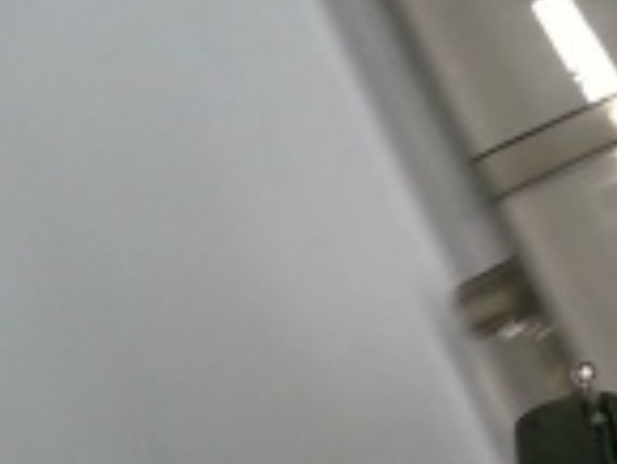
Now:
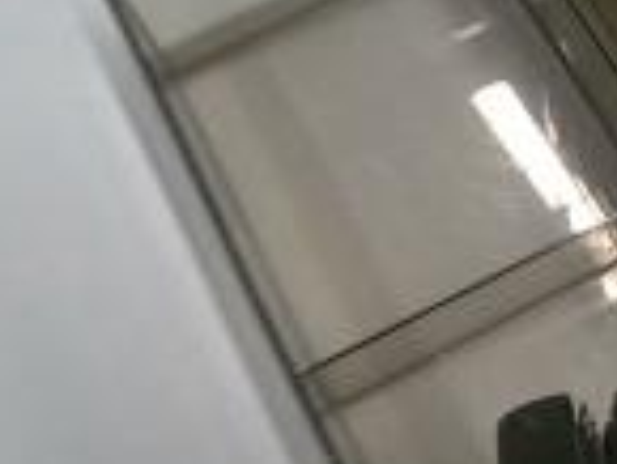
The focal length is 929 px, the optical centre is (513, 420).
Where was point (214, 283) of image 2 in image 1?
[372, 93]
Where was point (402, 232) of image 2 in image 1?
[539, 53]
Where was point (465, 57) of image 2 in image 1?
out of view
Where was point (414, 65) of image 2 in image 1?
out of view
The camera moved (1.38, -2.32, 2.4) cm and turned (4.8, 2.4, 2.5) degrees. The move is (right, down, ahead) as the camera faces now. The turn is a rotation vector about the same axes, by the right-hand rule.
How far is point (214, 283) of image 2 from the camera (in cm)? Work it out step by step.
In image 1: (372, 93)
Lens distortion: small
With the camera's turn undone = (372, 93) rotated by (-4.8, -2.4, -2.5) degrees = (324, 183)
Parallax in x = 324 - 214 = 110 px
Pixels from centre = 324 - 513 = -189 px
Depth = (focal length * move right - pixels from centre * move ahead) / parallax = (929 * 1.38 - (-189) * 2.4) / 110 = (1282.02 - (-453.6)) / 110 = 1735.62 / 110 = 15.8 cm
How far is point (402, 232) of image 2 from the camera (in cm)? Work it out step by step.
In image 1: (539, 53)
Lens distortion: small
With the camera's turn undone = (539, 53) rotated by (-4.8, -2.4, -2.5) degrees = (486, 140)
Parallax in y = 140 - 232 = -92 px
Pixels from centre = 140 - 420 = -280 px
Depth = (focal length * move down - pixels from centre * move ahead) / parallax = (929 * (-2.32) - (-280) * 2.4) / (-92) = (-2155.28 - (-672)) / (-92) = -1483.28 / (-92) = 16.1 cm
